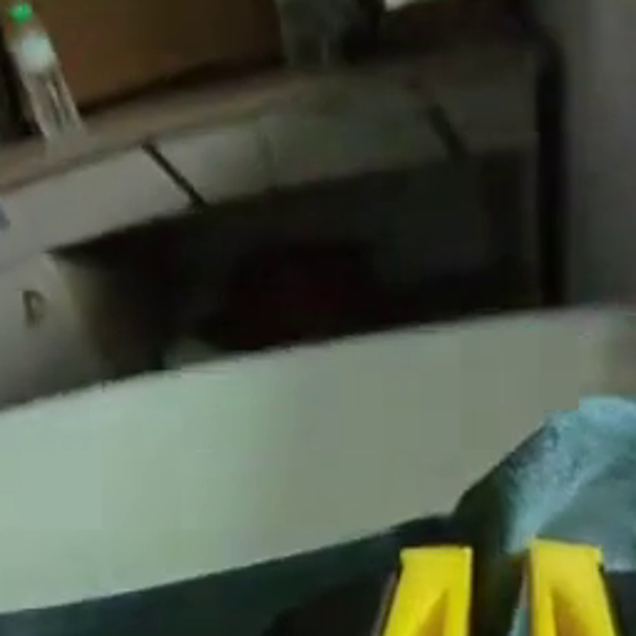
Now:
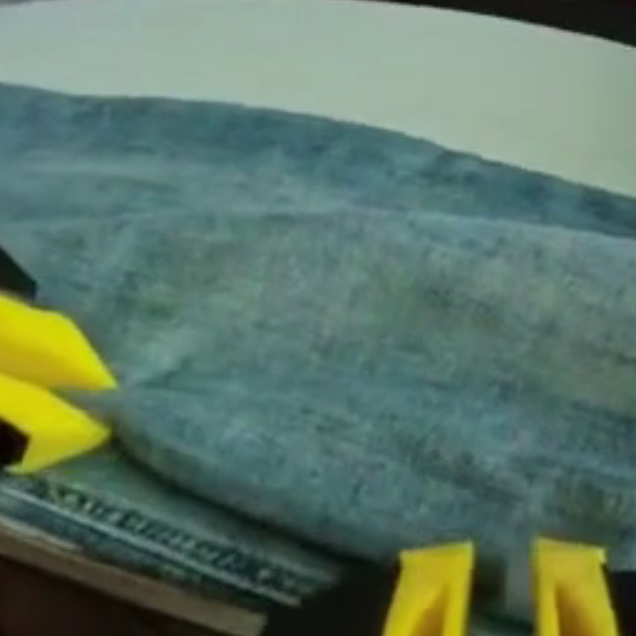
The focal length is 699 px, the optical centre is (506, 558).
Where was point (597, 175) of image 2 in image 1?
[165, 570]
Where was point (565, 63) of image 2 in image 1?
[146, 426]
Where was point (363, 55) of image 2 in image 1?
out of view
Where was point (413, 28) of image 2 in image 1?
[27, 438]
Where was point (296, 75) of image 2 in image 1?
out of view
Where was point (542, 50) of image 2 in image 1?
[128, 418]
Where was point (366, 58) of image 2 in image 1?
out of view
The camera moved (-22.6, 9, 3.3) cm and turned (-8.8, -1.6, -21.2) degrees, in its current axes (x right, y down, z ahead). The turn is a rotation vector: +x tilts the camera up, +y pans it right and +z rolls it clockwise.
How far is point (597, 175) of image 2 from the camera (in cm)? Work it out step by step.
Same point in image 1: (165, 570)
Lens distortion: too large to triangulate
Estimated depth ≈ 36.2 cm
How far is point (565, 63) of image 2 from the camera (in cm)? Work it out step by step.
Same point in image 1: (146, 426)
Lens distortion: too large to triangulate
Estimated depth ≈ 41.7 cm
